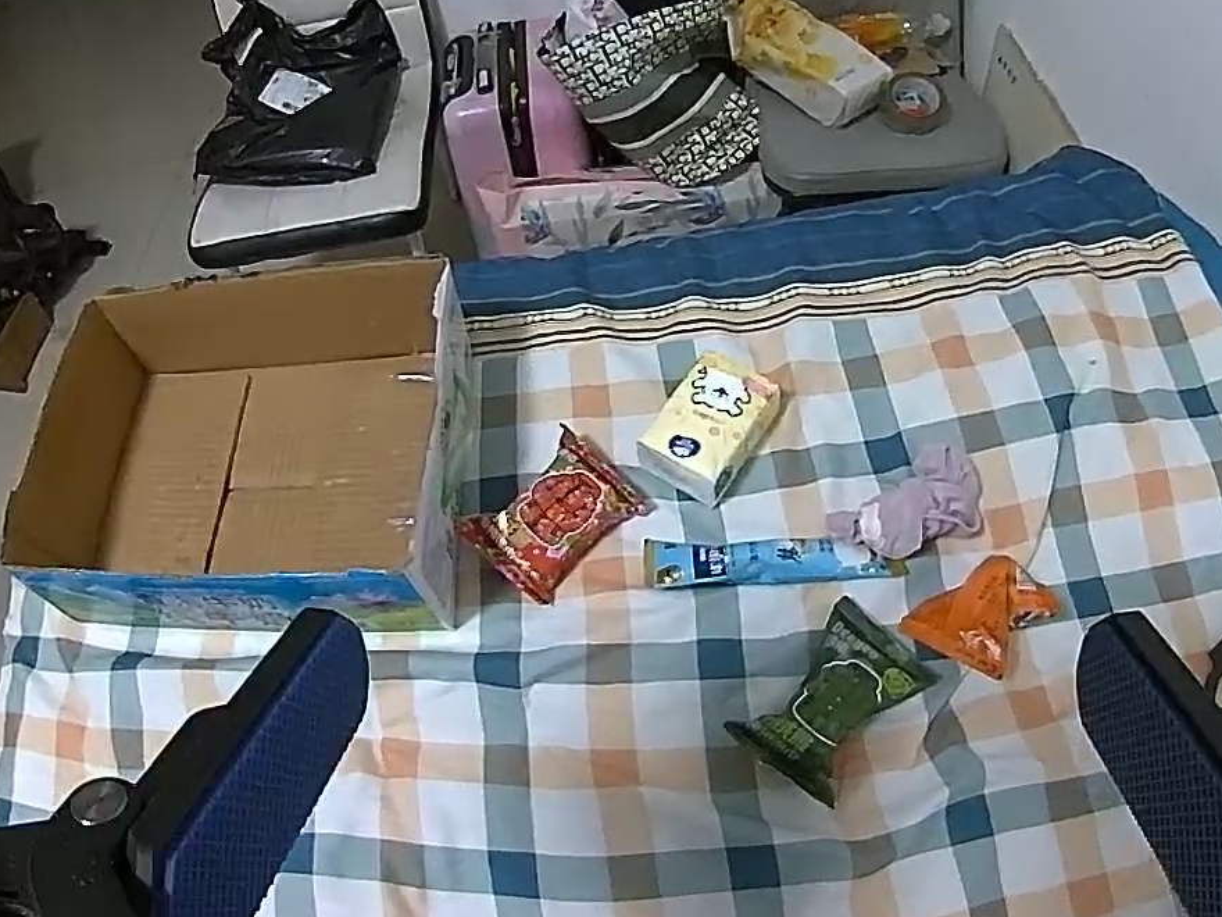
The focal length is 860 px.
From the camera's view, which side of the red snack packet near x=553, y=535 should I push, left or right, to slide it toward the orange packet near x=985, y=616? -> Left
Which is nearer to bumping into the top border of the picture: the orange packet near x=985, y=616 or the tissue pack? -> The tissue pack
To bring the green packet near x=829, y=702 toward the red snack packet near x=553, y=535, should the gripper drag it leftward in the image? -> Yes
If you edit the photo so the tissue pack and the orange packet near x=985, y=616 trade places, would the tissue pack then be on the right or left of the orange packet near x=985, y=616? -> Right
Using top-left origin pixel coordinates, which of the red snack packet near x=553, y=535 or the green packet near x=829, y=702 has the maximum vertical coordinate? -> The green packet
